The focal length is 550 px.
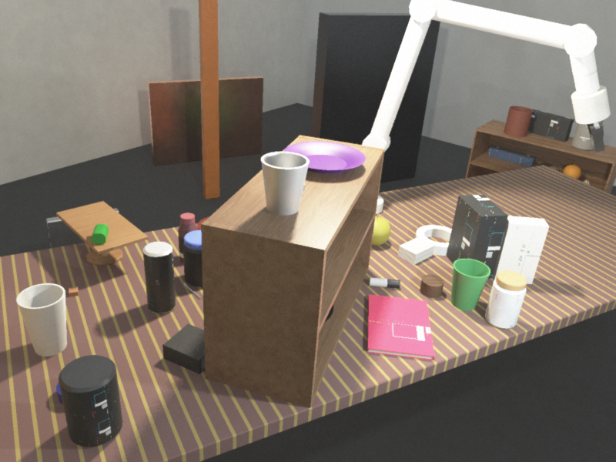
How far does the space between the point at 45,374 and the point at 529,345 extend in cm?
181.0

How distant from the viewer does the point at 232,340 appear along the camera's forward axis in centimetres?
85.8

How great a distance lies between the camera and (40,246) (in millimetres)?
2573

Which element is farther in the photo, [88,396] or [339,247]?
[339,247]

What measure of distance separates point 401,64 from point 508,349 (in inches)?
50.73

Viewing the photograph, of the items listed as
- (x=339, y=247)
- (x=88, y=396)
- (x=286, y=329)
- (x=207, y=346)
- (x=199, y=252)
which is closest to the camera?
(x=88, y=396)

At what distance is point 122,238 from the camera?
3.743ft

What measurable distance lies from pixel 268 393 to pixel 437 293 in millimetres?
458

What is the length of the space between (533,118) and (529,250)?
1188 mm

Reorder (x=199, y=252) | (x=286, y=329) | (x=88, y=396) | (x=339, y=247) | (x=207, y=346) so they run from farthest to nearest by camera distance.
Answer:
(x=199, y=252) → (x=339, y=247) → (x=207, y=346) → (x=286, y=329) → (x=88, y=396)

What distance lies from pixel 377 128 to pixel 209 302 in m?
0.757

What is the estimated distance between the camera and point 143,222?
2.841m

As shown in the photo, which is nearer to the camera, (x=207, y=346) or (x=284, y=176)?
(x=284, y=176)

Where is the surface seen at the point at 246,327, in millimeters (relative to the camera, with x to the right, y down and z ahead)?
(-93, 147, 838)

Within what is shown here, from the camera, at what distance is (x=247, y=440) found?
831mm

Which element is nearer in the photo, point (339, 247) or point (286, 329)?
point (286, 329)

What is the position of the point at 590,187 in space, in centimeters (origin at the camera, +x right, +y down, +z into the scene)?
(92.4, -14.2, 180.2)

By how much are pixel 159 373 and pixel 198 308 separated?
188 mm

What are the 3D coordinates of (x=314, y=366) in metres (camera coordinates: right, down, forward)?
(0.010, 0.205, 0.834)

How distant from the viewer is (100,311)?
1.054m

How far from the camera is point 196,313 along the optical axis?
106.7 cm

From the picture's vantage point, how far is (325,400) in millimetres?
888

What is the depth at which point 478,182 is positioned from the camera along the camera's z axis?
178.0cm
